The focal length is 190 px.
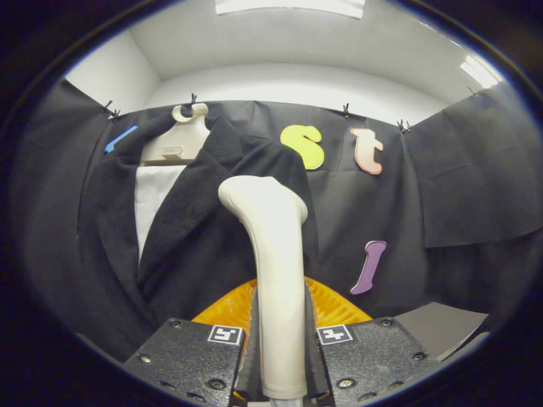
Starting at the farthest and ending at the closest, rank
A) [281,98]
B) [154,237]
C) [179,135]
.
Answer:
1. [281,98]
2. [179,135]
3. [154,237]

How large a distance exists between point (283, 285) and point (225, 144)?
202mm

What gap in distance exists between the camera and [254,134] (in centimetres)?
74.1

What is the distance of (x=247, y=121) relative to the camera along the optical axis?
755mm

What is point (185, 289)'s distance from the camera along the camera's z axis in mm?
162

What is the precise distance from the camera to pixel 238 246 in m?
0.190

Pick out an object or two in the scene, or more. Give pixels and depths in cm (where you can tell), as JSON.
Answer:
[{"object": "grey tabletop", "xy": [440, 328]}, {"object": "white panel", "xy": [155, 198], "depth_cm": 20.4}, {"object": "black cloth wall", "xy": [460, 186]}, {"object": "cream-white garment steamer", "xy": [275, 254], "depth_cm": 11.5}, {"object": "cream hanger", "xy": [179, 141]}, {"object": "dark jacket", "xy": [189, 249], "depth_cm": 17.6}]

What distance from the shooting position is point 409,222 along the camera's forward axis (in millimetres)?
716

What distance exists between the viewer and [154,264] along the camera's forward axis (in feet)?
0.516

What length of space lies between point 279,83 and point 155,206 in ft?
3.714

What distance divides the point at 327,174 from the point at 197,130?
573 mm

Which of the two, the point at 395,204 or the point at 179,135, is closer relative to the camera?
the point at 179,135

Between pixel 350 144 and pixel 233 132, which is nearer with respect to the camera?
pixel 233 132

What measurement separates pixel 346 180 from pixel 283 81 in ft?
2.735

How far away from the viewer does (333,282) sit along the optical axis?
64.1 centimetres

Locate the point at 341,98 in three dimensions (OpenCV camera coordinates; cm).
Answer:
(39.0, -71.0, 86.0)

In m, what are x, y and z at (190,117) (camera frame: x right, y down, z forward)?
(-0.143, -0.173, 0.270)

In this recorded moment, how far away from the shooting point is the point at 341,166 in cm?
73.2
